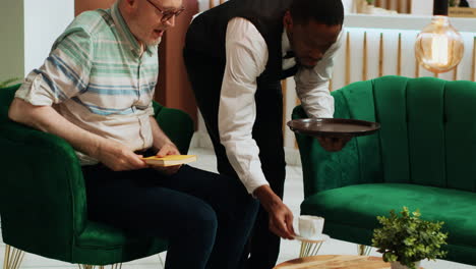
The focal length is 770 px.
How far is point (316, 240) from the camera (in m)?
2.177
